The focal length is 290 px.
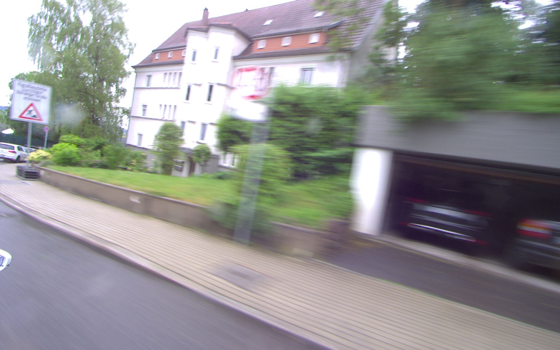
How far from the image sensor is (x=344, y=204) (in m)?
6.06

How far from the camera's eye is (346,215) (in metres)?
6.12

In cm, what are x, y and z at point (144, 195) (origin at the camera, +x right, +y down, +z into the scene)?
(-344, 30, 725)

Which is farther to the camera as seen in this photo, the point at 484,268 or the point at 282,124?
the point at 282,124

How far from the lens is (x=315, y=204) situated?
20.7ft

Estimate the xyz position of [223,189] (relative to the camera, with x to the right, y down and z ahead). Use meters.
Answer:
(-1.62, 0.19, 8.04)

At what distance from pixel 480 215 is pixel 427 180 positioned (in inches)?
199

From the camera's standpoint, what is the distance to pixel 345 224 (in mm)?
5610

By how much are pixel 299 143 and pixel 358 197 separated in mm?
2702

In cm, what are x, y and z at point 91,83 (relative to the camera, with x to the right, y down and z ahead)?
(-1793, -897, 2712)

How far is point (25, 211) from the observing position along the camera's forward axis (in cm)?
660

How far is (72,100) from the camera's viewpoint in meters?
26.4

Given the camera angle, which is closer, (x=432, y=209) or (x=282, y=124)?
(x=432, y=209)

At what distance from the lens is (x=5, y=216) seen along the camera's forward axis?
6.29 m

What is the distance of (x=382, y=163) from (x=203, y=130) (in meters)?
20.2

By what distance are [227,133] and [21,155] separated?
22995 millimetres

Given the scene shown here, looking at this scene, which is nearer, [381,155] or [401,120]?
[401,120]

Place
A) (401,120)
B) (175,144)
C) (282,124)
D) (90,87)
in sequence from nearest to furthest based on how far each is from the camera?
(401,120)
(282,124)
(175,144)
(90,87)

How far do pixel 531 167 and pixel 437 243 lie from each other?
9.48ft

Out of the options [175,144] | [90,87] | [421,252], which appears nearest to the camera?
[421,252]

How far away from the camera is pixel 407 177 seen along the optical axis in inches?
353

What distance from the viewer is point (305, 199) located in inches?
259

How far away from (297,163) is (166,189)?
379cm
